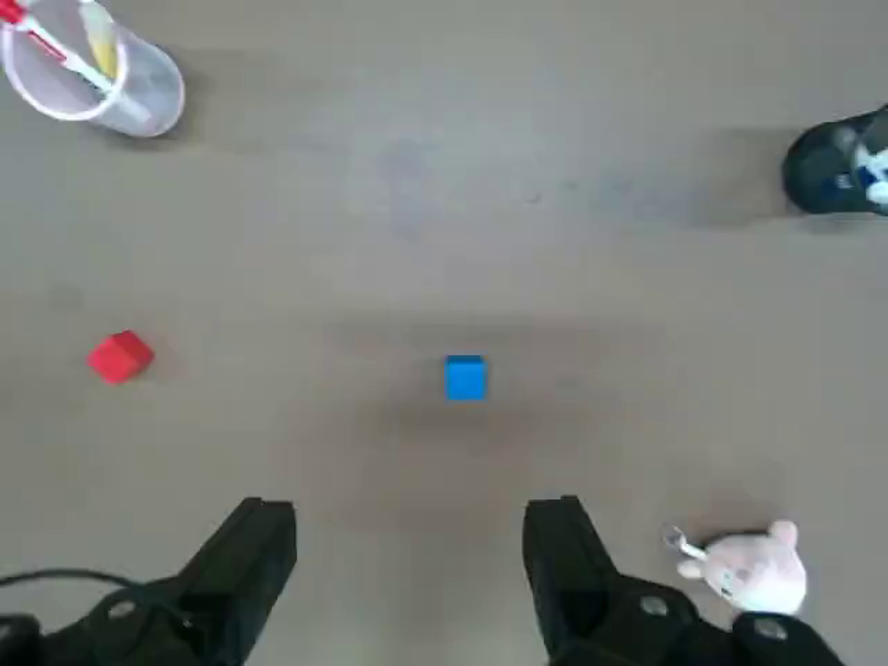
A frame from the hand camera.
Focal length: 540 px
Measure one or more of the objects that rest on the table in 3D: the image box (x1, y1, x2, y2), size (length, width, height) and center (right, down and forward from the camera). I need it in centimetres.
- red cube: [87, 330, 154, 383]; [4.1, 3.7, 3.6]; [-30.6, 2.4, 51.4] cm
- blue cube: [445, 355, 487, 401]; [4.0, 3.6, 3.2]; [2.0, 4.2, 51.5] cm
- pink pig keychain: [663, 520, 808, 615]; [13.2, 8.2, 3.9]; [30.5, 24.6, 54.7] cm

